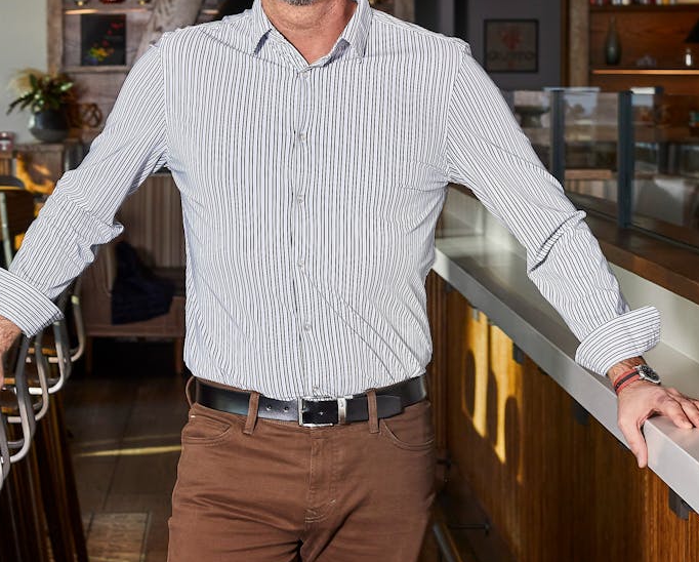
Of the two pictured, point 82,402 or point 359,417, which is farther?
point 82,402

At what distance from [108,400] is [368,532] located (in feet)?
17.5

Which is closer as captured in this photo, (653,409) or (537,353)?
(653,409)

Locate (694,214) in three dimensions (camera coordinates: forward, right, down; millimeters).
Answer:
(3281, 763, -148)

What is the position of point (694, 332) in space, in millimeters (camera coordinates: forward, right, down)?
(2802, 649, 97)

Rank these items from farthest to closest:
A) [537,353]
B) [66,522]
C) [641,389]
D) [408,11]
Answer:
[408,11] > [66,522] > [537,353] > [641,389]

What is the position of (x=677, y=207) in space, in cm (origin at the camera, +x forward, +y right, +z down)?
(344, 76, -17)

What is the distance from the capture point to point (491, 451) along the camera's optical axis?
14.8 feet

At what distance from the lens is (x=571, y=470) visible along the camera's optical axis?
11.1ft

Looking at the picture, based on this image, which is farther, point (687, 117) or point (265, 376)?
point (687, 117)

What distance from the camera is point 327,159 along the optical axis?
2200 mm

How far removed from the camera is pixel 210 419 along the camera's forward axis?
88.0 inches

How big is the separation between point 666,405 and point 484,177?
43 centimetres

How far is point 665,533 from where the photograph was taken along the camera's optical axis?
2550 millimetres

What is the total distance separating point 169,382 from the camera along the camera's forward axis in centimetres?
795

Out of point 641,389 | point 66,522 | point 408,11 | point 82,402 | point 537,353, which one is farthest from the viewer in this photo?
point 408,11

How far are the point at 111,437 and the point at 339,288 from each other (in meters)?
4.54

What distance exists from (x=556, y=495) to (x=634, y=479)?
820mm

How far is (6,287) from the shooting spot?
2.19 metres

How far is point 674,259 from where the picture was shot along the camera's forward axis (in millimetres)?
3069

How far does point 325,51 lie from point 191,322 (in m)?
0.48

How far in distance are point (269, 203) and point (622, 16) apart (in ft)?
30.0

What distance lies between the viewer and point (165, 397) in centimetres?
752
